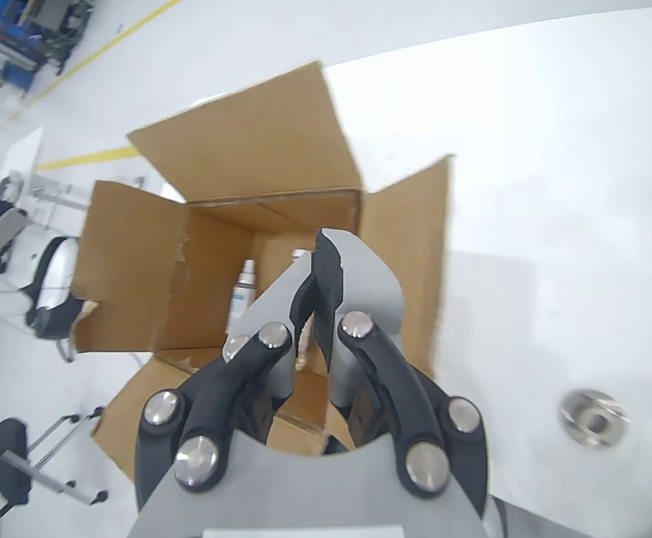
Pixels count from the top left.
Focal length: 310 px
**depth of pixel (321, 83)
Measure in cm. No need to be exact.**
23 cm

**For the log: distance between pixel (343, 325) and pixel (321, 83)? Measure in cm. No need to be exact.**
21 cm

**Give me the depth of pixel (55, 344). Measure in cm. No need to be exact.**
230 cm

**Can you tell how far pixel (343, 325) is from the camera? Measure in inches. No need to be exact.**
3 in

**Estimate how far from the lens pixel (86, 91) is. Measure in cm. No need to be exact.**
302 cm

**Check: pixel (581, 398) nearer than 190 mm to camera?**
nope

